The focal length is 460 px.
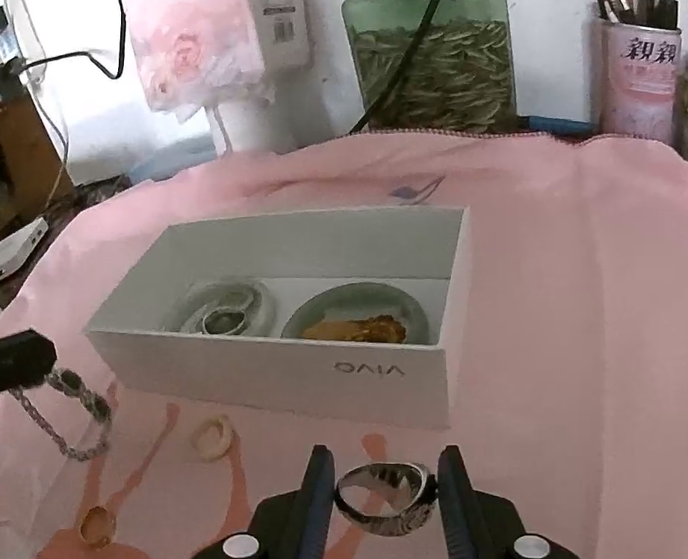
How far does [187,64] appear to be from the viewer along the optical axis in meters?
0.324

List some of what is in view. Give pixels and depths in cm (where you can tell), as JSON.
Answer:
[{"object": "silver ring", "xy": [389, 499]}, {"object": "box", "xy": [276, 374], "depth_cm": 18.1}, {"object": "silver chain bracelet", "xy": [77, 414]}]

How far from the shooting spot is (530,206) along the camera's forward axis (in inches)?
10.92

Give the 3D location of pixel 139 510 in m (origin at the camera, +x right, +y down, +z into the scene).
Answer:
(-0.095, 0.099, 0.173)

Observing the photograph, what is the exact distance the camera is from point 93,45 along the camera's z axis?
0.459 m

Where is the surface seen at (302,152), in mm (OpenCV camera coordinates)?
(-31, -92, 323)

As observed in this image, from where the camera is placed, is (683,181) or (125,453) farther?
(683,181)

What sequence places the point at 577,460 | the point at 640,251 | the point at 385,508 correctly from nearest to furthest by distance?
the point at 385,508
the point at 577,460
the point at 640,251

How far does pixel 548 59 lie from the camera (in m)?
0.322

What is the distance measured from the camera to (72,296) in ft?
1.121

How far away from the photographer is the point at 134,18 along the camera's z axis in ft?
1.045

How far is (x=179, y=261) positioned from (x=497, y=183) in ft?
0.711

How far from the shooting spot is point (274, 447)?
185 millimetres

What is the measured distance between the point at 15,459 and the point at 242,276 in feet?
0.626

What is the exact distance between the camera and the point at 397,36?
278mm

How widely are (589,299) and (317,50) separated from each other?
0.326 metres

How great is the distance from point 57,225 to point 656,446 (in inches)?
26.32
